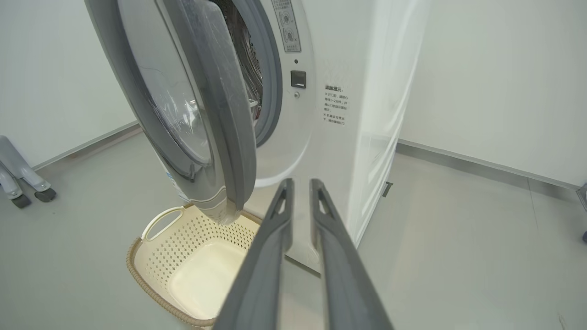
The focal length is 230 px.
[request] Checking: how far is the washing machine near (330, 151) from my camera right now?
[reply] Maybe 31.4 centimetres.
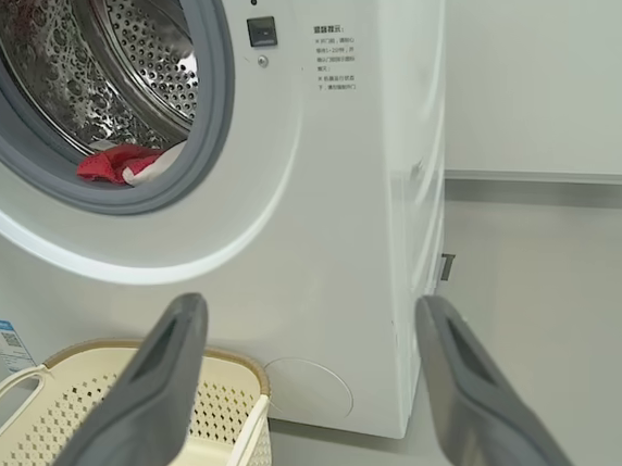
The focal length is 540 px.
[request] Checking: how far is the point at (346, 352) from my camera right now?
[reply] Maybe 52.7 centimetres.
